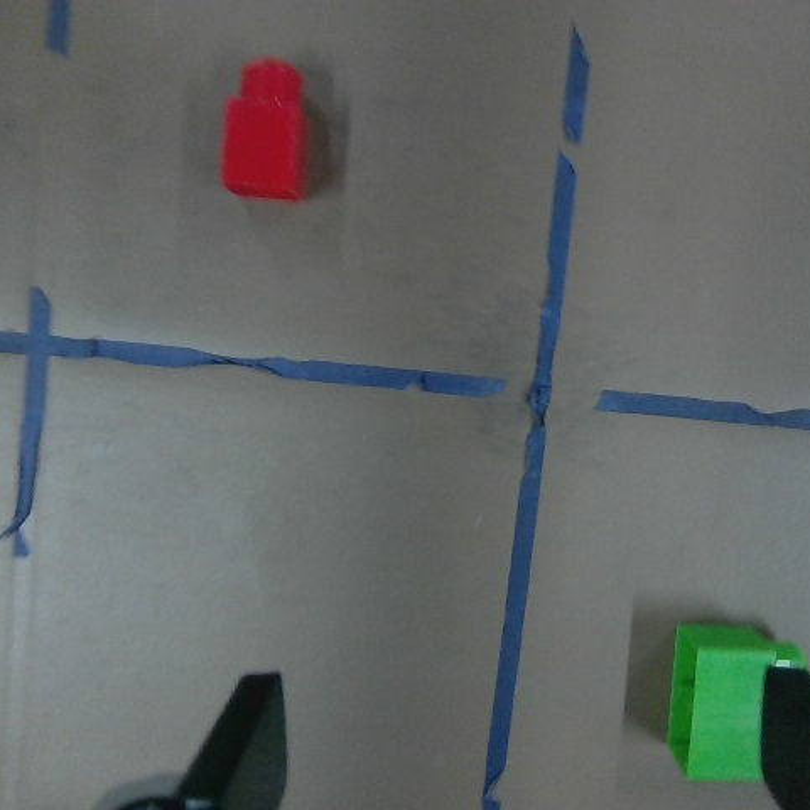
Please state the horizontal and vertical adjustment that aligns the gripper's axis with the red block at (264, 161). Shift it 9.6 centimetres to the left and 14.6 centimetres up.
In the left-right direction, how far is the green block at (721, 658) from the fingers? That's 10.6 centimetres to the right.
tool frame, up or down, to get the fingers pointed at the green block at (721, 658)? In the gripper's own frame, pointing straight at the green block at (721, 658) requires the gripper to move down.
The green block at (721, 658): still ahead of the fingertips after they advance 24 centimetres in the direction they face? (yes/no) no
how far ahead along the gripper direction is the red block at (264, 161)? 18.5 centimetres from the fingertips.
